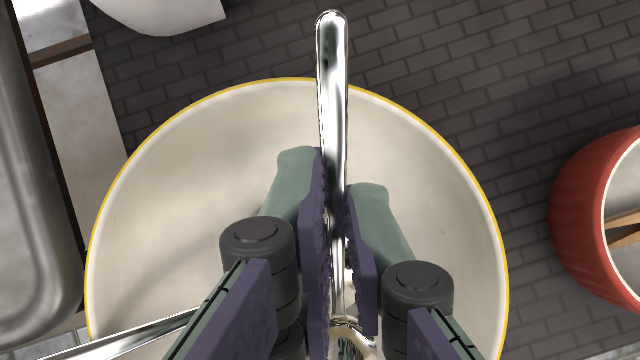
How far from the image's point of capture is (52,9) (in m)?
0.991

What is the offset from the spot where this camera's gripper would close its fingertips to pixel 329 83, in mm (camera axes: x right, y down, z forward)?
(-2, -43, -3)

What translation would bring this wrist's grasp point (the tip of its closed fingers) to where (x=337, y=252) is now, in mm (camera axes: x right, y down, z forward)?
(0, 6, 9)

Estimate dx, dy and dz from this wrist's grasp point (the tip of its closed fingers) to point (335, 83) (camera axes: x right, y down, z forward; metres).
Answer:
(-0.001, -0.043, -0.002)

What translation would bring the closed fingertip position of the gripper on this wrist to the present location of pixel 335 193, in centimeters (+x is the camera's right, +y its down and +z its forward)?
(0.0, -1.2, 0.5)

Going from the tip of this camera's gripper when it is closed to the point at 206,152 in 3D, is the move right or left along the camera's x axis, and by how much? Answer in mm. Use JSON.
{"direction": "left", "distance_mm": 52}

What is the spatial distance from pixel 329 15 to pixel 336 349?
116 millimetres

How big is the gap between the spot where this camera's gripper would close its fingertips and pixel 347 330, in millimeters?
49

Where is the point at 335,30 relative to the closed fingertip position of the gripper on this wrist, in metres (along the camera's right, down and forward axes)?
(-0.001, -0.056, -0.008)

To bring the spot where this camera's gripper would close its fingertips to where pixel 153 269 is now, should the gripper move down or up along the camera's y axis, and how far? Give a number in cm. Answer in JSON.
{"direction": "down", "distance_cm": 2.1}

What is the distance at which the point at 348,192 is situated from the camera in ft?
0.451

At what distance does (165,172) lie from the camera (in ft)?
0.603

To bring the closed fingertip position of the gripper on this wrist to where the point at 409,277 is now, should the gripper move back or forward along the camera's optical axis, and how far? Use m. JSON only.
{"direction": "back", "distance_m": 0.037}

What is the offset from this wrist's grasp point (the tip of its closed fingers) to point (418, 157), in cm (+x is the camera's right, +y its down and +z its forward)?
(3.4, -2.5, 4.9)

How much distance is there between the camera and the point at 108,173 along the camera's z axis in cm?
96.8

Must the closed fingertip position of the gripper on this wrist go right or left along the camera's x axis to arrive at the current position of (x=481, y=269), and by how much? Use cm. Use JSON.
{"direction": "right", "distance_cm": 5.5}

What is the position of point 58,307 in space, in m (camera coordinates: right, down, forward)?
(-0.098, 0.048, 0.173)

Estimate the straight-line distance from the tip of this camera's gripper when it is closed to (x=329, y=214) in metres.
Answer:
0.009
